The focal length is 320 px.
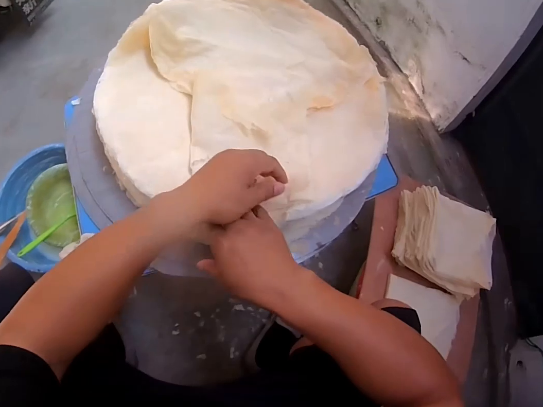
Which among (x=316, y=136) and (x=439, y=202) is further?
(x=439, y=202)

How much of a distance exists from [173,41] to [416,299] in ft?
2.468

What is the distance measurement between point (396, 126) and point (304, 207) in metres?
0.914

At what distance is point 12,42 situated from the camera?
926mm

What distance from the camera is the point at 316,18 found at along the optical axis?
0.578 meters

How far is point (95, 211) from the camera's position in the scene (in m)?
0.477

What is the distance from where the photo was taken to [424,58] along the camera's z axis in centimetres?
106.8

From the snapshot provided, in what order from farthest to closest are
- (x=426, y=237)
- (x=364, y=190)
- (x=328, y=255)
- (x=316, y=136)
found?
1. (x=328, y=255)
2. (x=426, y=237)
3. (x=364, y=190)
4. (x=316, y=136)

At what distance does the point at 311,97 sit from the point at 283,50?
13.4 centimetres

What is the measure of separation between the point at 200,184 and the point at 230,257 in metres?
0.087

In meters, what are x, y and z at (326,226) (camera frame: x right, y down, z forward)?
(0.096, 0.039, 0.547)

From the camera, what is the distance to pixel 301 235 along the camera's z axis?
523mm

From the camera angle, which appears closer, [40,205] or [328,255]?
[40,205]

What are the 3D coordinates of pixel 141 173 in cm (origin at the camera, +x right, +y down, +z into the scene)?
(-18.2, -4.2, 41.7)

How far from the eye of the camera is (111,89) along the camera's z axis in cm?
44.7

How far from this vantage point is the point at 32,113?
0.822 meters

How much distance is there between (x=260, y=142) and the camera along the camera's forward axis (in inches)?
18.68

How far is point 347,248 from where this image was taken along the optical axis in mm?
915

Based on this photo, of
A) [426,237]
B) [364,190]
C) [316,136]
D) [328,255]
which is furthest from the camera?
[328,255]

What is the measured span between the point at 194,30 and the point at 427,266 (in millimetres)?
695

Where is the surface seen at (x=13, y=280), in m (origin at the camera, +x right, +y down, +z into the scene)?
(-0.347, 0.117, 0.322)

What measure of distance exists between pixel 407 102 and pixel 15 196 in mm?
1445
